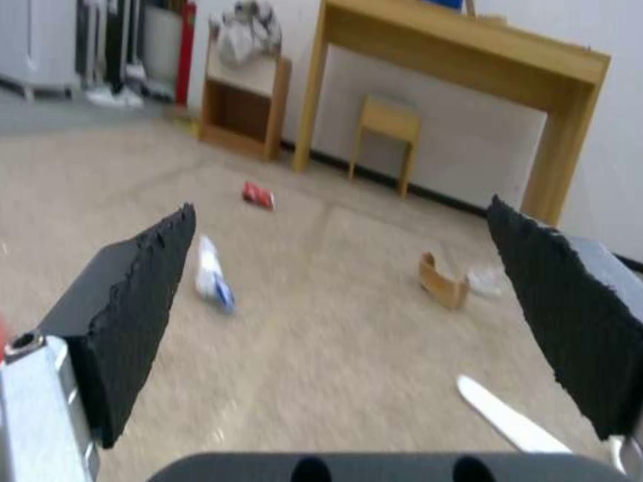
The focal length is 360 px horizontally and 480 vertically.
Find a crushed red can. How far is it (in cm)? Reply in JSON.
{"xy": [259, 196], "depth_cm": 138.9}
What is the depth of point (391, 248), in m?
1.387
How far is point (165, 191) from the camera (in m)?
1.280
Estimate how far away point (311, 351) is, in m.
0.759
